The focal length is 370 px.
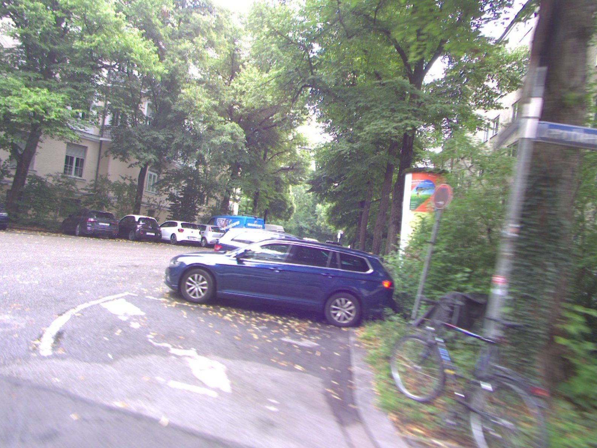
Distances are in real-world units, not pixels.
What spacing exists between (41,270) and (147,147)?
14685 mm

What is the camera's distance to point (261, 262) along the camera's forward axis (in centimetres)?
694

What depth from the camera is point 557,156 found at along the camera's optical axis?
3723mm

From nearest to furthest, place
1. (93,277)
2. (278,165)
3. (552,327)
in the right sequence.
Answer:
(552,327) → (93,277) → (278,165)

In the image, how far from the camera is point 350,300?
268 inches

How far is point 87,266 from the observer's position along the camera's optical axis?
9147mm

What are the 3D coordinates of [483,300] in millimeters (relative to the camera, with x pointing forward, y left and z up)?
(5415, -2741, -1093)

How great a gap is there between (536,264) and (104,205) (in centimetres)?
2454

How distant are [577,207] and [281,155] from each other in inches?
1782

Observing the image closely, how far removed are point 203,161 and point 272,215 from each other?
33.2m

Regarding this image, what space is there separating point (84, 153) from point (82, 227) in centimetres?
1207

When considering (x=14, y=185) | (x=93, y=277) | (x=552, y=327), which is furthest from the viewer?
(x=14, y=185)

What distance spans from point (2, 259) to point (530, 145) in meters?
10.2

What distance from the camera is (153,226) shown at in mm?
20984

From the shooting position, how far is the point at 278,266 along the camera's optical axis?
6.90 meters

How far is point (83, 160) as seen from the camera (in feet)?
91.9

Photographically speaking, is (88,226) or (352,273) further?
(88,226)

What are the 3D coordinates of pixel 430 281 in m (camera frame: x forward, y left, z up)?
(6.88, -2.48, -1.05)

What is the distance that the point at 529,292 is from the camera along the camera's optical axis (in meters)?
3.68

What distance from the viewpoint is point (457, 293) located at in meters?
6.41

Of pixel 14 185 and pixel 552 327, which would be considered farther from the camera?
pixel 14 185

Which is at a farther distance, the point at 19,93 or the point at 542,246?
the point at 19,93

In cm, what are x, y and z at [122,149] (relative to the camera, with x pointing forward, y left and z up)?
(2307, 1092, 444)
